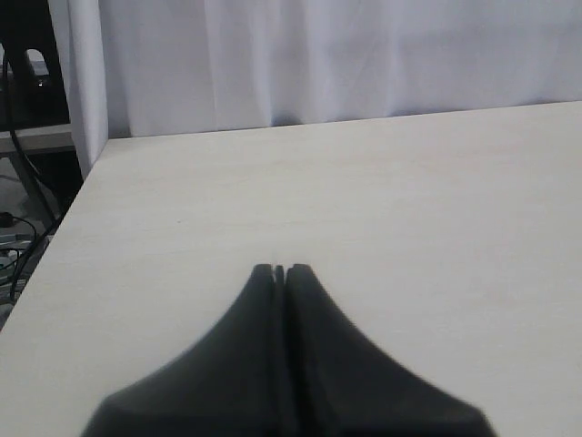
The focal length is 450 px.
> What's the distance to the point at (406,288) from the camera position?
38.9 cm
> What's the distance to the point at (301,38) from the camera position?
60.9 cm
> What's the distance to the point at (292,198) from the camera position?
51.5 cm
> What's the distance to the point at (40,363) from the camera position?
34.3 cm
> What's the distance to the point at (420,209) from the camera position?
48.4 cm
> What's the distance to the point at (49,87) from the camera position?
74.2 cm
